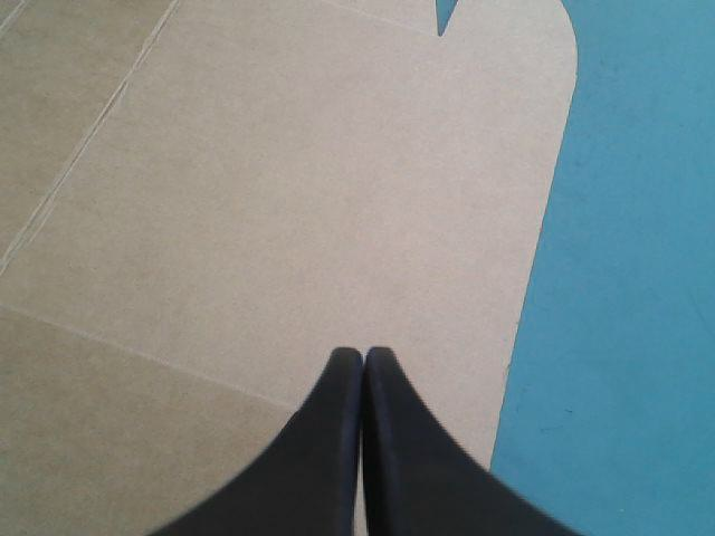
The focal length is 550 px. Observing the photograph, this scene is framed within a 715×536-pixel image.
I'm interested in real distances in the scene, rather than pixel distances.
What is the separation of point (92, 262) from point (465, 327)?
0.213m

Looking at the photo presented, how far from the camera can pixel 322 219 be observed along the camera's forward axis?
0.333 metres

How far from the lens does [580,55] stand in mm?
400

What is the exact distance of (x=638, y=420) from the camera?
30.0 cm

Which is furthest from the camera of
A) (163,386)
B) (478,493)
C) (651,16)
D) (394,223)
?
(651,16)

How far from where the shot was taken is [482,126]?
1.211ft

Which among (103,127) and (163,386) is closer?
(163,386)

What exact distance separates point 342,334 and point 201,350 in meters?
0.076

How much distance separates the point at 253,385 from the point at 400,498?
237mm

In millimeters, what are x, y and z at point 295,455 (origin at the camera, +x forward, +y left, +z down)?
(78, 9, 30)

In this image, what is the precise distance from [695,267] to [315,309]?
23.2 cm

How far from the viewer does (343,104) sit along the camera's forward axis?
0.369 metres

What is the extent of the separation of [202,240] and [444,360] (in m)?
0.154

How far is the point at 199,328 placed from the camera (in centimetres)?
30.2

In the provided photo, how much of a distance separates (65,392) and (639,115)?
0.392 m

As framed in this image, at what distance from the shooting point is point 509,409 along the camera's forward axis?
29.7 centimetres

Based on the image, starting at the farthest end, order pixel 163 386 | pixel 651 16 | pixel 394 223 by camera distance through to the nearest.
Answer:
pixel 651 16
pixel 394 223
pixel 163 386

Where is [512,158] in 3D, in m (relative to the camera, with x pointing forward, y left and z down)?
(0.361, -0.102, -0.055)

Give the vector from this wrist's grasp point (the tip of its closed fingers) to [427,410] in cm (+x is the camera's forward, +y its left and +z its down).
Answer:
(-3.2, -1.0, -0.5)

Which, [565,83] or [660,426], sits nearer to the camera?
[660,426]

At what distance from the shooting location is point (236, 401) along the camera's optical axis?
28.8 centimetres

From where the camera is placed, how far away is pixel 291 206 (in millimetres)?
336

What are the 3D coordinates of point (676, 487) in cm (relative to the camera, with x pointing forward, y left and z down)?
(28.8, -16.6, 12.7)

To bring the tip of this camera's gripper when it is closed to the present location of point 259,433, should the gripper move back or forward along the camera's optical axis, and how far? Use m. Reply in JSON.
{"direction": "forward", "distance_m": 0.161}

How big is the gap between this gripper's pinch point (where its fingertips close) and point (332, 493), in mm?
55

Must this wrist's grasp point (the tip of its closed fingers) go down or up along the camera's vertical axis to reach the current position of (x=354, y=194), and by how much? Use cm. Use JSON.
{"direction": "up", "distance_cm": 6.2}

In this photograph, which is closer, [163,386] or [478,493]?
[478,493]
